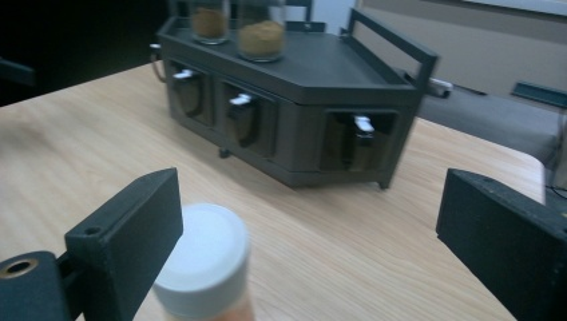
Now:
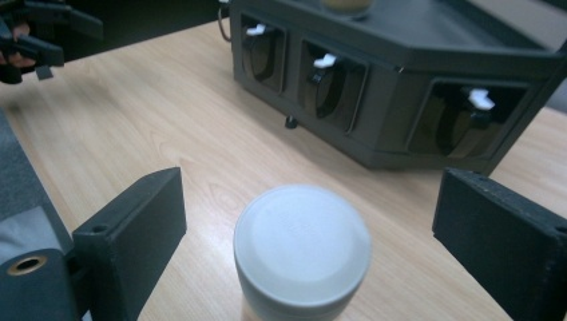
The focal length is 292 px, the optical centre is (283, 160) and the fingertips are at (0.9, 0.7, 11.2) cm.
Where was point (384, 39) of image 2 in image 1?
[284, 80]
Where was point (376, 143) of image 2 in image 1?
[291, 165]
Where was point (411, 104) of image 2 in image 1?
[313, 131]
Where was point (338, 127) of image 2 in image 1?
[260, 154]
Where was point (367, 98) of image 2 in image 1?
[279, 128]
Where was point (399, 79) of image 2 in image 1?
[299, 112]
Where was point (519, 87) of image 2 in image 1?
[391, 113]
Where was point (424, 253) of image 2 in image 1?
[338, 256]
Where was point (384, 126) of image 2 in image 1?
[296, 149]
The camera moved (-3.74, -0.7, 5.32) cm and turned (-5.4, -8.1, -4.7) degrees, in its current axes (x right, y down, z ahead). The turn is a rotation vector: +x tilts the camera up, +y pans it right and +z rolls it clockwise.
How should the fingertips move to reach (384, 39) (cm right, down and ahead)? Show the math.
In image 1: (284, 80)
Lens distortion: small
Without the rotation = (284, 80) rotated by (5.4, 8.1, 4.7) degrees = (334, 50)
Disparity in x = 334 - 384 = -50 px
Pixels from centre = 334 - 283 = 51 px
Depth = (focal length * move right - pixels from centre * move ahead) / disparity = (292 * (-3.74) - 51 * 5.32) / (-50) = (-1092.08 - 271.32) / (-50) = -1363.4 / (-50) = 27.3 cm
Right of the camera ~ 9.5 cm
Down from the camera ~ -11.4 cm
From the fingertips = (right, down, depth) - fingertips = (9.5, -11.4, 27.3) - (0.9, 0.7, 11.2) = (8.6, -12.1, 16.1) cm
If I closed now, would that point be between the fingertips? no
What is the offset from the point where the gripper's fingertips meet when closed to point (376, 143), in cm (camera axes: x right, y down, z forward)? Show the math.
In image 1: (291, 165)
Lens distortion: small
Without the rotation = (291, 165) rotated by (5.4, 8.1, 4.7) degrees = (334, 140)
Disparity in x = 334 - 376 = -42 px
Pixels from centre = 334 - 283 = 51 px
Depth = (focal length * move right - pixels from centre * move ahead) / disparity = (292 * (-3.74) - 51 * 5.32) / (-42) = (-1092.08 - 271.32) / (-42) = -1363.4 / (-42) = 32.5 cm
Right of the camera = (x - centre x) * depth / focal length = (376 - 283) * 32.5 / 292 = 10.4 cm
Down from the camera = (y - centre y) * depth / focal length = (143 - 160) * 32.5 / 292 = -1.9 cm
From the fingertips = (right, down, depth) - fingertips = (10.4, -1.9, 32.5) - (0.9, 0.7, 11.2) = (9.5, -2.6, 21.3) cm
If I closed now, would that point be between the fingertips? no
